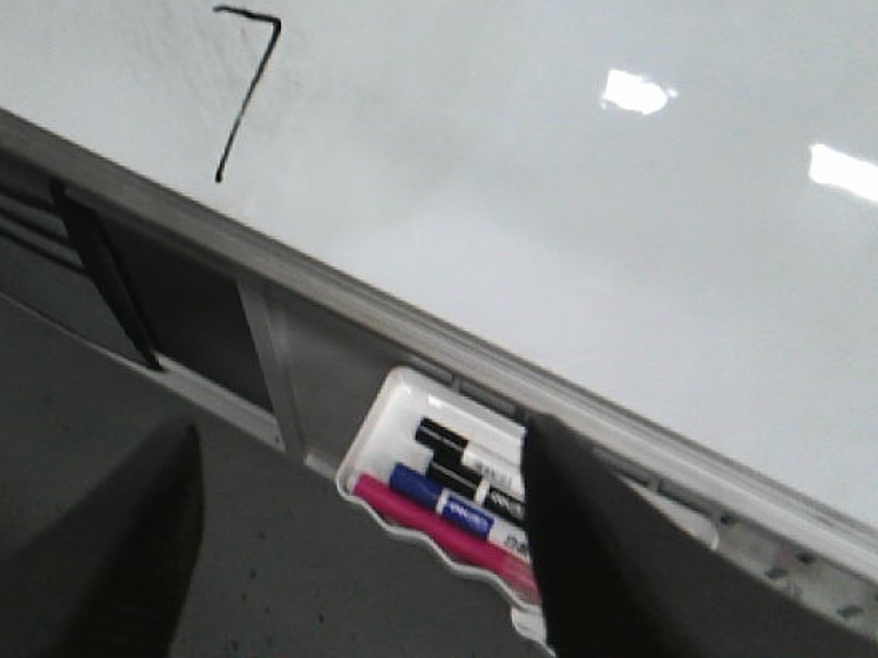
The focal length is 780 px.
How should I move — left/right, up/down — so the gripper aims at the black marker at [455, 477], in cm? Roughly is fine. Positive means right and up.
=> +5, -21
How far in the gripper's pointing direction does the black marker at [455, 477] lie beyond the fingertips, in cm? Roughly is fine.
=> 28
